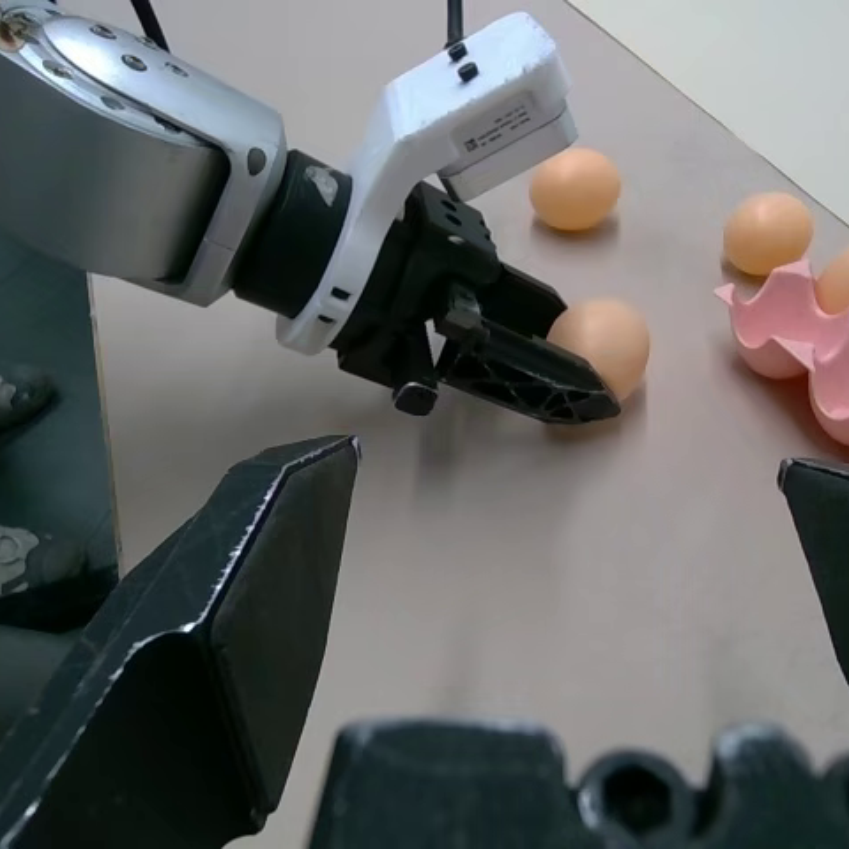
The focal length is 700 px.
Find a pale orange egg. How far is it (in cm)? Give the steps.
Location: (770, 229)
Opposite edges: (724, 234), (812, 234)
Size in pixels = 812 − 724 = 88 px
Real size ≈ 4.2 cm
Distance from the camera = focal length × real size ÷ size in pixels = 700 × 4.2 ÷ 88 = 33.4 cm
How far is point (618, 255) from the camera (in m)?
0.355
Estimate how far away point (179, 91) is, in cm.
18.0
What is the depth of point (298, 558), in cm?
7.5
